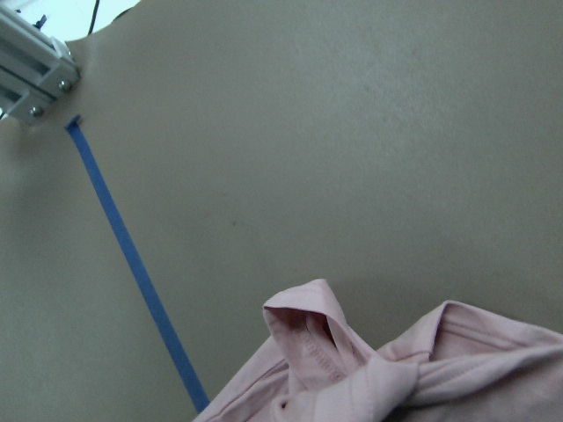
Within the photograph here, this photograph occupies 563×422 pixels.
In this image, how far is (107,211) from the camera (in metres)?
0.299

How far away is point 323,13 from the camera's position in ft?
0.911

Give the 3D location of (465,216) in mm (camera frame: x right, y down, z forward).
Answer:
(97, 4, 215)

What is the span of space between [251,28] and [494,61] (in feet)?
0.540

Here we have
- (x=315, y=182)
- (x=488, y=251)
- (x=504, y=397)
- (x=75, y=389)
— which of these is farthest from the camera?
(x=75, y=389)

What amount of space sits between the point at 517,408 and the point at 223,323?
0.157 meters

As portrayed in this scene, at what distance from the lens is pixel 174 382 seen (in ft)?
0.814

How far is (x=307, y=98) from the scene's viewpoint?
266 millimetres

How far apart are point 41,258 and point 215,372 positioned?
170mm

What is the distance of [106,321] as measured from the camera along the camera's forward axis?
0.905ft

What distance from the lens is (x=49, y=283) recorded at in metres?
0.301

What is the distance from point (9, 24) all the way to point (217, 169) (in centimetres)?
17.6

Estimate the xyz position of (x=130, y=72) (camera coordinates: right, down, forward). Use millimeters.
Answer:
(-122, -110, 326)

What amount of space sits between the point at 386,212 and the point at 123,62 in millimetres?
246

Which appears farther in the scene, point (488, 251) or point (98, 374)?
point (98, 374)

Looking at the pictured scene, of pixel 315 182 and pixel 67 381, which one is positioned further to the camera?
pixel 67 381

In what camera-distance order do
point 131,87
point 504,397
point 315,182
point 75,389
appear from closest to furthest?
point 504,397
point 315,182
point 75,389
point 131,87

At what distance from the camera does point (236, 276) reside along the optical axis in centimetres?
25.2

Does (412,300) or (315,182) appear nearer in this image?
(412,300)

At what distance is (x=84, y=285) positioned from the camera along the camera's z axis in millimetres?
290

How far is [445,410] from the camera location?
0.186 metres

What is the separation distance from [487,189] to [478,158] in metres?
0.018

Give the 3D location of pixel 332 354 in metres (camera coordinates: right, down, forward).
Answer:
(0.024, 0.071, 0.198)
